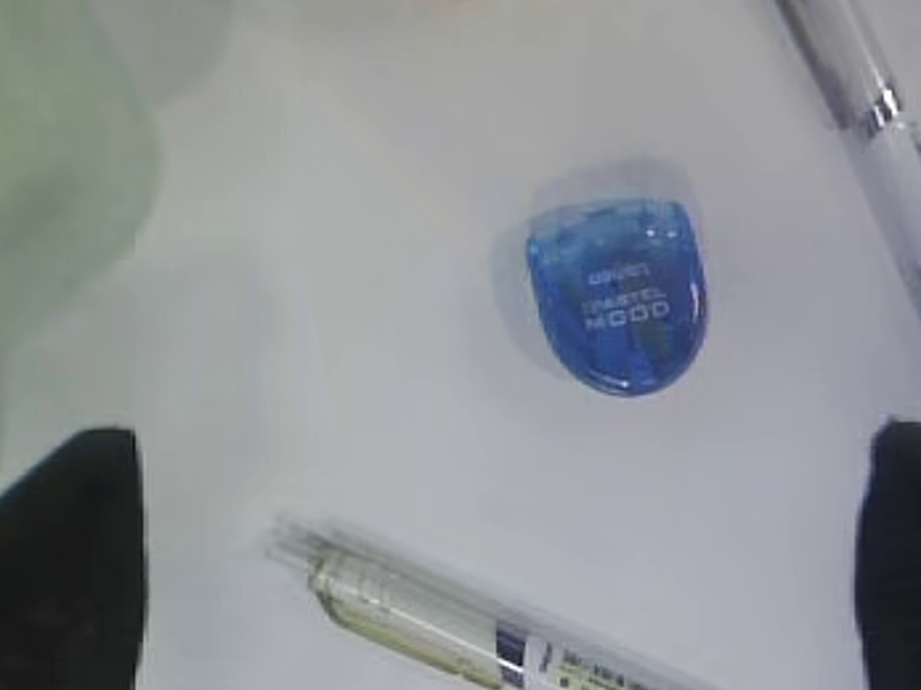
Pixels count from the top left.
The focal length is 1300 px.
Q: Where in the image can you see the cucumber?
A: Not in the image.
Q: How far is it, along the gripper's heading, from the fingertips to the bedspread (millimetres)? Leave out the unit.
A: No bedspread in view.
